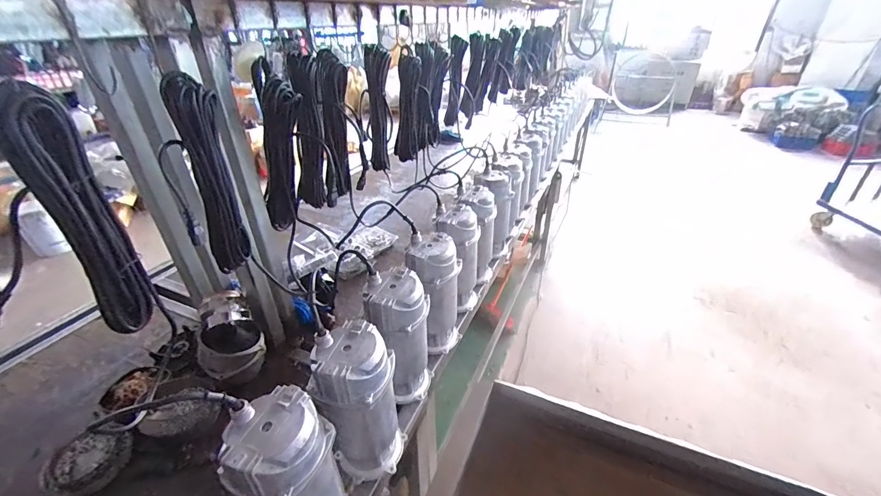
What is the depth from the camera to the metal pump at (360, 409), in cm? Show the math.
Opposite edges: (331, 331), (395, 472)
True span parallel to the image plane ≈ 27.9 cm
Span in pixels = √((395 - 331)² + (472 - 331)²) = 155 px
Focal length ≈ 370 px
Depth = focal length · true span / span in pixels = 370 · 27.9 / 155 = 66.6 cm
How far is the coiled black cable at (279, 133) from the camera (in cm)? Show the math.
Opposite edges: (262, 56), (280, 231)
True span parallel to the image plane ≈ 38.7 cm
Span in pixels = √((280 - 262)² + (231 - 56)²) = 176 px
Depth = focal length · true span / span in pixels = 370 · 38.7 / 176 = 81.4 cm
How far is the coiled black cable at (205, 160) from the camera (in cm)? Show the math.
Opposite edges: (180, 70), (243, 264)
True span parallel to the image plane ≈ 36.3 cm
Span in pixels = √((243 - 180)² + (264 - 70)²) = 204 px
Depth = focal length · true span / span in pixels = 370 · 36.3 / 204 = 65.8 cm
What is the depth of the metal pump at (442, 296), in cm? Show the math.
Opposite edges: (418, 232), (449, 350)
True span parallel to the image plane ≈ 30.4 cm
Span in pixels = √((449 - 418)² + (350 - 232)²) = 122 px
Depth = focal length · true span / span in pixels = 370 · 30.4 / 122 = 92.2 cm
